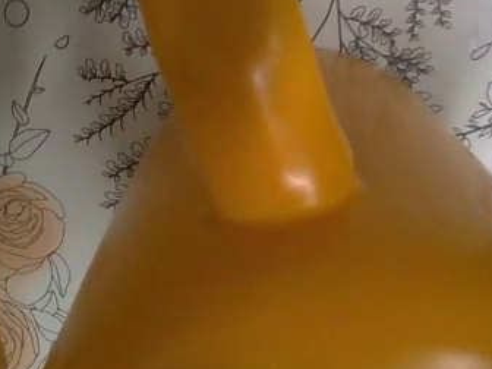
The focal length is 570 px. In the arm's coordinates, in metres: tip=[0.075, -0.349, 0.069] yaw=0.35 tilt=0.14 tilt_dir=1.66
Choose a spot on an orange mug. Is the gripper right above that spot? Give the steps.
Orange mug: at (328, 305)
Going straight down, the gripper lands at: (273, 195)
Gap right in the picture ≈ 0.003 m
Gap up in the picture ≈ 0.031 m, after correcting for the viewing angle (in raw pixels, the point is below the landing spot)
Picture right, in the arm's axes = (cos(yaw), sin(yaw)) = (cos(0.35), sin(0.35)) = (0.939, 0.343)
Picture up, in the arm's axes = (-sin(yaw), cos(yaw)) = (-0.343, 0.939)
Move = gap right × picture right + gap up × picture up = 0.003 × (0.939, 0.343) + 0.031 × (-0.343, 0.939) = (-0.008, 0.030) m
Target = tip + move = (0.075, -0.349) + (-0.008, 0.030) = (0.067, -0.319) m
Distance to move = √((-0.008)² + 0.030²) = 0.031 m
Lined up (within 0.02 m)? 0.031 ≥ 0.02, so no
